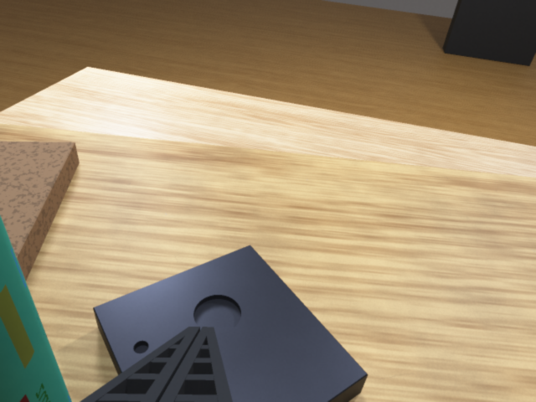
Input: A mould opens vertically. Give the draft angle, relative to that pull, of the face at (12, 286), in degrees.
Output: 0 degrees.
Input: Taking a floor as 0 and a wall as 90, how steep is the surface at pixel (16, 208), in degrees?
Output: 0 degrees.
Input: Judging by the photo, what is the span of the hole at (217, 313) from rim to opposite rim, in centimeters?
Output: 2.4 cm.
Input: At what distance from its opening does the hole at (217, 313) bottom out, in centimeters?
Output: 0.3 cm.
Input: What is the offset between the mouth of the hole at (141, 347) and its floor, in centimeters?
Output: 0.4 cm.
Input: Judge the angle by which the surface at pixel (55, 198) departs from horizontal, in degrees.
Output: 90 degrees.
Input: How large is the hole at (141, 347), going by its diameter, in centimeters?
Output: 0.7 cm.
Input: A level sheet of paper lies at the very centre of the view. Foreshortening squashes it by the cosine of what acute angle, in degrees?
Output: 54 degrees.
